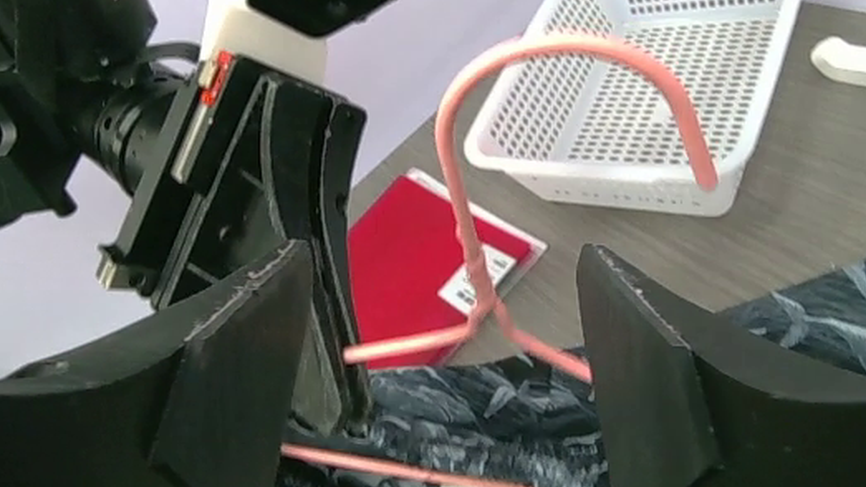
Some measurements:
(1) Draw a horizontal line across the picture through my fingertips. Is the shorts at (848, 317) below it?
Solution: Yes.
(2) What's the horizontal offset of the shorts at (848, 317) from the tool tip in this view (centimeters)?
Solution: The left/right displacement of the shorts at (848, 317) relative to the tool tip is 23.6cm to the right.
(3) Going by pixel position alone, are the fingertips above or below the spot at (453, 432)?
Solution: In the picture, the fingertips are above the spot at (453, 432).
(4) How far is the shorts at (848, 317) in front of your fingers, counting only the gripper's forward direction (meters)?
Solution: The remaining forward travel before the fingers are even with the shorts at (848, 317) is 0.102m.
